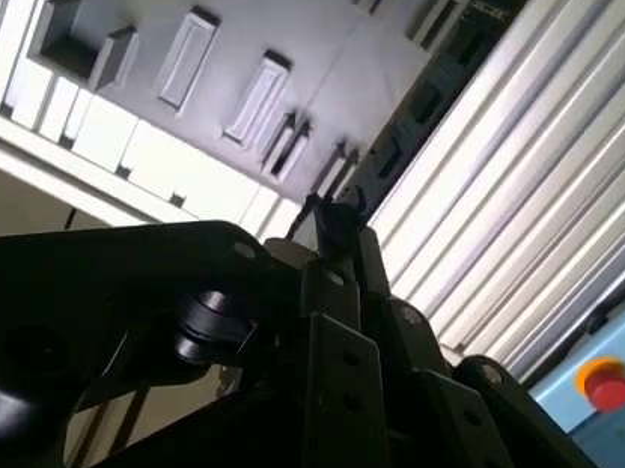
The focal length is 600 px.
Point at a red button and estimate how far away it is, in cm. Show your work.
Location: (609, 388)
Opposite edges: (595, 370), (621, 407)
Apparent span = sqrt((621 - 595)**2 + (407 - 370)**2) = 45 px
Actual span ~ 2.9 cm
Depth = focal length * actual span / apparent span = 600 * 2.9 / 45 = 38.7 cm
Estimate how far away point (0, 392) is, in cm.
6.4
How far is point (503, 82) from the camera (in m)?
0.360
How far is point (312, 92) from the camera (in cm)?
35.7
